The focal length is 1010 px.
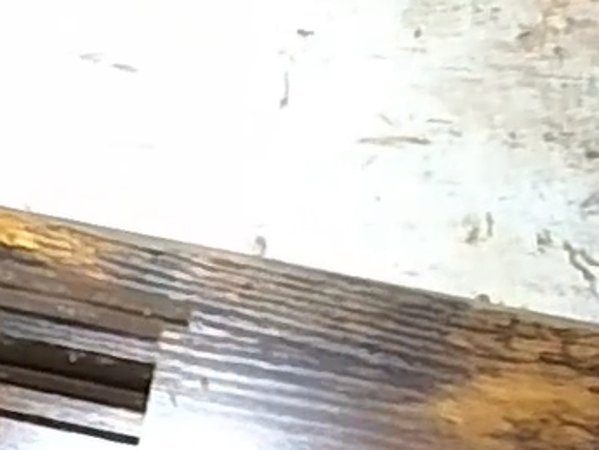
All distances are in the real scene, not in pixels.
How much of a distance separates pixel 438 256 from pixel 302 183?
8.4cm

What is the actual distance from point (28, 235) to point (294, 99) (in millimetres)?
325

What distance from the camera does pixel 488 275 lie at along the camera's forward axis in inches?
22.28

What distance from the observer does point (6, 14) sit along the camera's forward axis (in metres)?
0.603

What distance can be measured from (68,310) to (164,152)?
0.908ft

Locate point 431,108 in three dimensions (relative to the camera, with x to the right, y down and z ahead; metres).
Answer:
(0.077, -0.070, 0.618)

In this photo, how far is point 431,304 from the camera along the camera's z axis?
1.033ft

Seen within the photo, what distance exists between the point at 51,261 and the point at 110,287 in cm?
1.9

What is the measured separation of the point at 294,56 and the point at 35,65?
0.158 meters

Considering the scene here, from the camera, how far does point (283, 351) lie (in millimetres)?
300

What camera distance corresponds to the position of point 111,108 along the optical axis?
1.926ft

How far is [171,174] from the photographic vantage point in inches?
22.65

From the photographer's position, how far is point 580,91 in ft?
2.121

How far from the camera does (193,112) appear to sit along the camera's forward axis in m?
0.594

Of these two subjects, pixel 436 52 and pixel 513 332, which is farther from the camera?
pixel 436 52

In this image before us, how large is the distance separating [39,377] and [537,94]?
40.2cm

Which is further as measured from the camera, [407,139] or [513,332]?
[407,139]

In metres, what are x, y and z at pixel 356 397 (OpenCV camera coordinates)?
(0.015, 0.048, 0.299)

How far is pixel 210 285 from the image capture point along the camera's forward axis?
1.003ft

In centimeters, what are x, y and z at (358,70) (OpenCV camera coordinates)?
(3.5, -9.4, 62.6)
